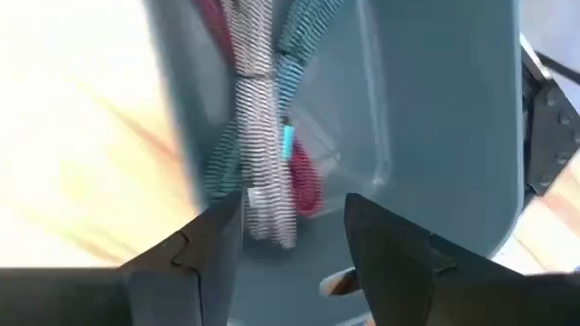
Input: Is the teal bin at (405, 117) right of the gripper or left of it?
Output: Right for the teal bin at (405, 117).
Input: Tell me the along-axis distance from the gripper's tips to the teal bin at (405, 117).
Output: Roughly 0.100 metres.
